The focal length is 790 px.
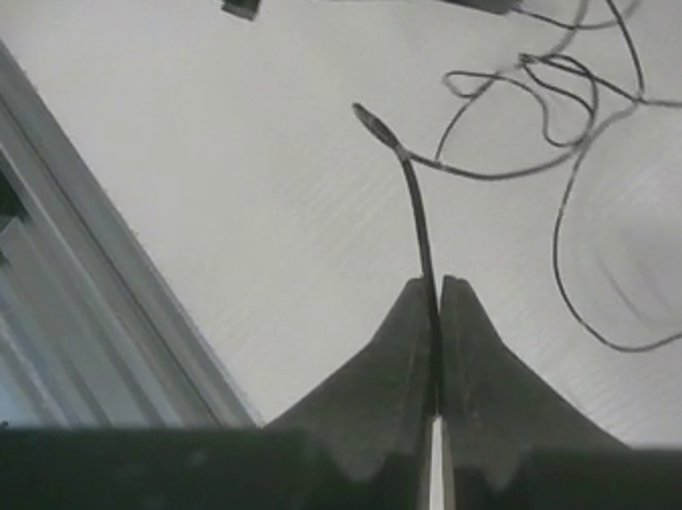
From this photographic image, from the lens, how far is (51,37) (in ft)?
1.47

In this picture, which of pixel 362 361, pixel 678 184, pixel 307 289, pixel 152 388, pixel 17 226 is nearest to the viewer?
pixel 362 361

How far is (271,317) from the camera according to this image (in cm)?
39.2

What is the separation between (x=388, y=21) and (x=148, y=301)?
0.631 ft

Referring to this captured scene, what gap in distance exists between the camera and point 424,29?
0.34 meters

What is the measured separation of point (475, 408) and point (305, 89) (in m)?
0.30

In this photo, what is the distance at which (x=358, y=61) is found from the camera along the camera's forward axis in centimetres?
36.1

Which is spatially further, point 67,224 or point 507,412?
point 67,224

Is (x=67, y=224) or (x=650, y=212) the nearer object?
(x=650, y=212)

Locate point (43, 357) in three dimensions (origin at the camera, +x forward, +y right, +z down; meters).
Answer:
(0.463, -0.164, 0.057)

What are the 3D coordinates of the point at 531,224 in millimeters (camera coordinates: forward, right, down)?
(328, 81, -13)

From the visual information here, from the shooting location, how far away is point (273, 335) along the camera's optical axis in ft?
1.29

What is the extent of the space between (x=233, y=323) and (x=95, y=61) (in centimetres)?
16.0

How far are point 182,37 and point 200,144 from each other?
0.06 metres

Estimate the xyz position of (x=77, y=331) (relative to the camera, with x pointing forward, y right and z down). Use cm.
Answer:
(45.1, -14.2, 4.1)

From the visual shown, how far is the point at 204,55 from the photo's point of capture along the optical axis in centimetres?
40.0

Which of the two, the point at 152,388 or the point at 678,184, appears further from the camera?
the point at 152,388

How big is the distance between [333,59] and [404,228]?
86mm

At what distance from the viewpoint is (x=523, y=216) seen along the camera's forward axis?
33.0 centimetres

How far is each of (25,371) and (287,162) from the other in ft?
0.68

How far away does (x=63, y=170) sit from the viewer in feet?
1.47

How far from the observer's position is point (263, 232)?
1.282ft

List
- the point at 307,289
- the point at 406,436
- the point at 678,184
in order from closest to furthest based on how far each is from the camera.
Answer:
the point at 406,436
the point at 678,184
the point at 307,289
